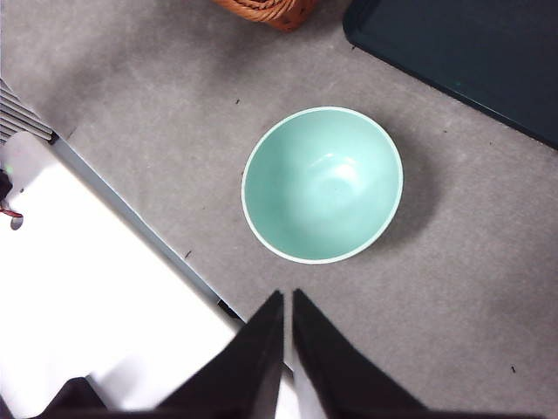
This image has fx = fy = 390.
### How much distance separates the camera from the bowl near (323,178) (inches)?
13.4in

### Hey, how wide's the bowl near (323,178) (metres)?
0.124m

